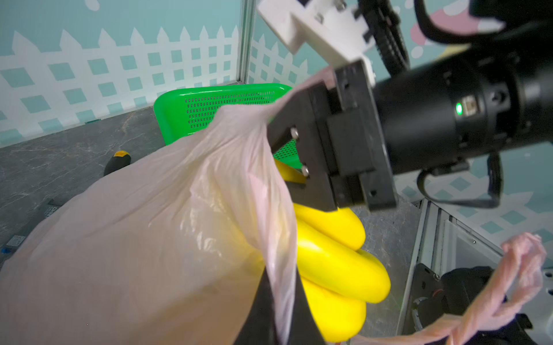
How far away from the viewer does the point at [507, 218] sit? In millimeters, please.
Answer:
464
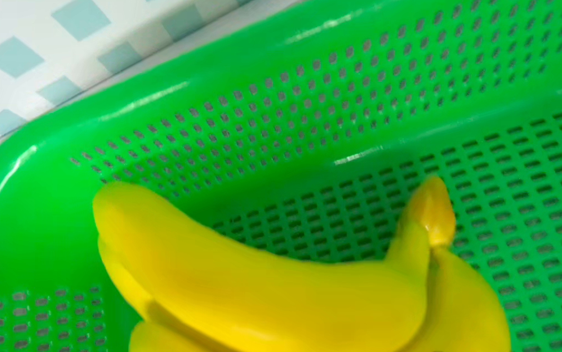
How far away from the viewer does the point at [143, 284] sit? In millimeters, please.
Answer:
147
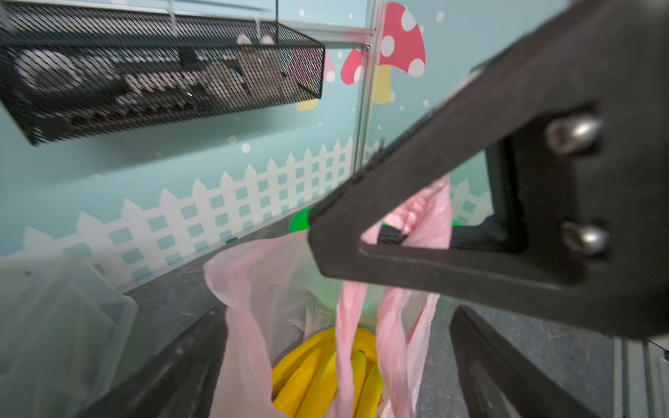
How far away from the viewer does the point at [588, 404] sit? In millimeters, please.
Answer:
370
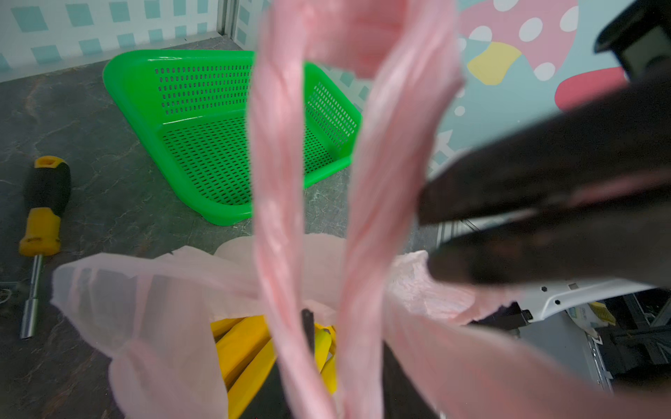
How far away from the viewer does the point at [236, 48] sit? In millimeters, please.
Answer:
591
